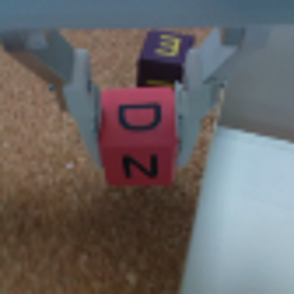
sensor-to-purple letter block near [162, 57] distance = 24.4 cm
